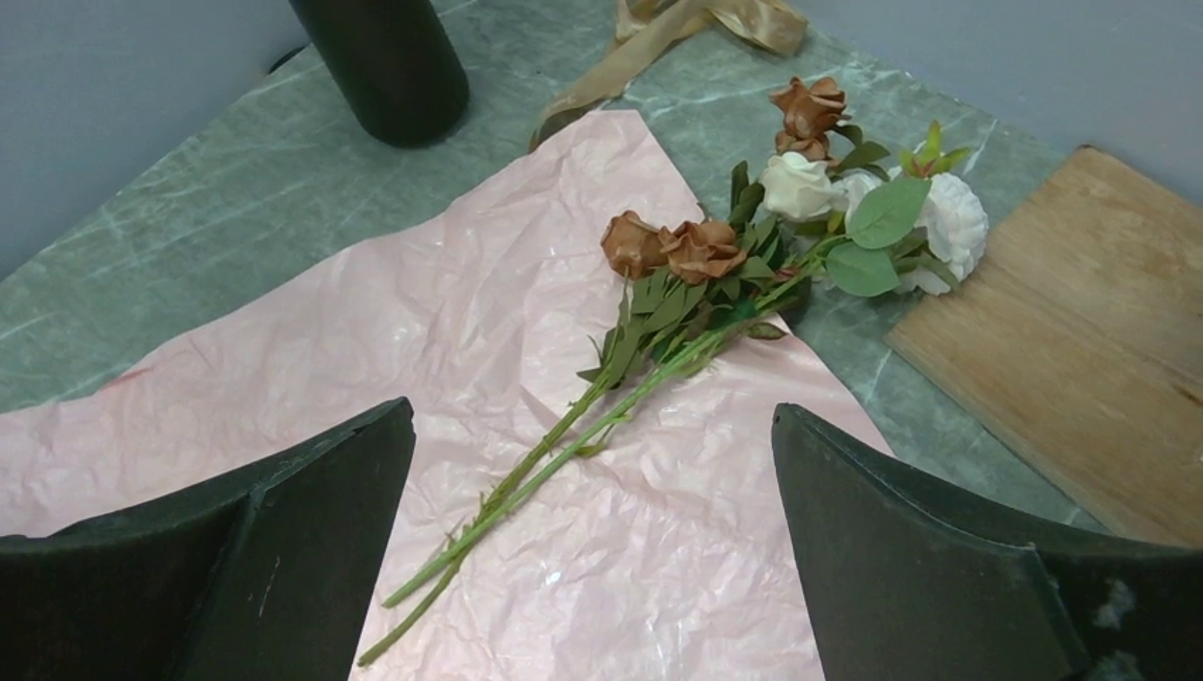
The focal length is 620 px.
**Question:** Imagine sliding the crinkled pink paper located at <633, 580> to where the rust rose located at <704, 254> is: how far left/right, up/down and forward/back does it go, by the camera's axes? Use centimetres. Use signs: + is right and down and forward.
**Answer:** (4.2, -19.5, -0.1)

**Question:** Is the width of the rust rose greater than 6.4 centimeters? Write 1 for yes and 0 for no.
**Answer:** 0

